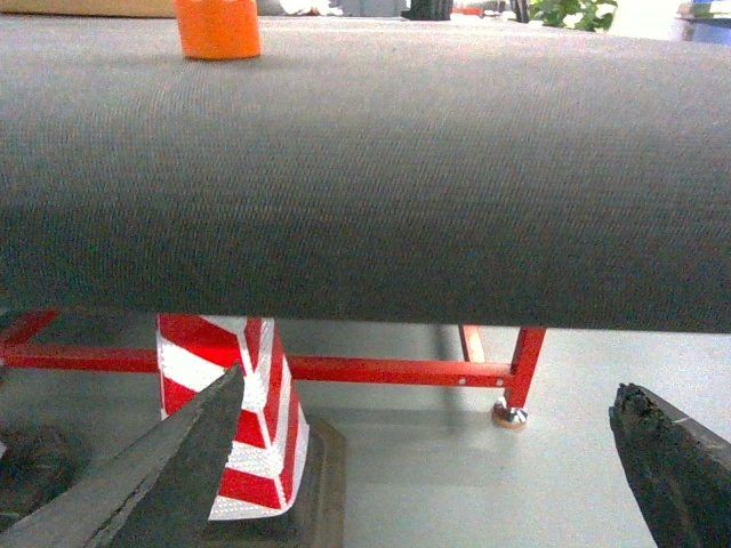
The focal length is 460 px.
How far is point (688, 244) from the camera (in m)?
0.155
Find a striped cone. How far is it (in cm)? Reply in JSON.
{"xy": [197, 345], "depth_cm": 61.1}
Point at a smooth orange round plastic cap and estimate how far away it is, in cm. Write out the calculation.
Pixel: (219, 29)
Opposite edges: (179, 30), (258, 30)
Size in the image = 258 - 179 = 79 px
Physical size: about 4.2 cm
Distance = focal length * physical size / size in the image = 460 * 4.2 / 79 = 24.5 cm
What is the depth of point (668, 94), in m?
0.194
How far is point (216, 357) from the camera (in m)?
0.619
